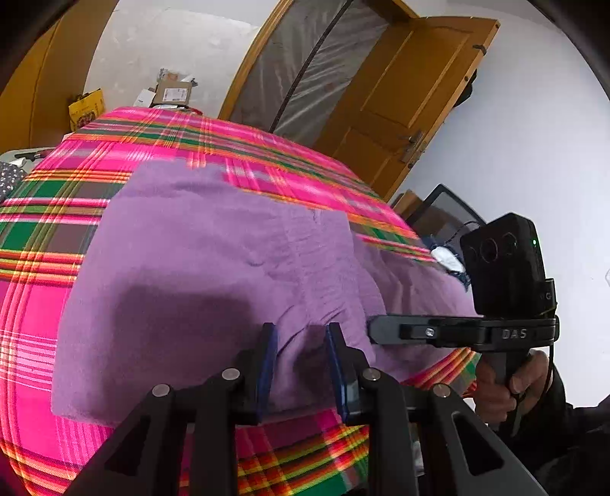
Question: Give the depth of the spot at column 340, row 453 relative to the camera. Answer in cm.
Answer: 11.1 centimeters, roughly.

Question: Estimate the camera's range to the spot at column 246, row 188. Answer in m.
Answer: Around 0.294 meters.

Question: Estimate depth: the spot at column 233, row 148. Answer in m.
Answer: 0.388 meters from the camera.

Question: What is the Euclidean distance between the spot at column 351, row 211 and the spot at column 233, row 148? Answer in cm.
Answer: Around 25.3 centimeters.

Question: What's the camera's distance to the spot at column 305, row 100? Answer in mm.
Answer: It's roughly 1443 millimeters from the lens.

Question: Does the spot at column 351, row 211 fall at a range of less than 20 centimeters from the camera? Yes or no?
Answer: no

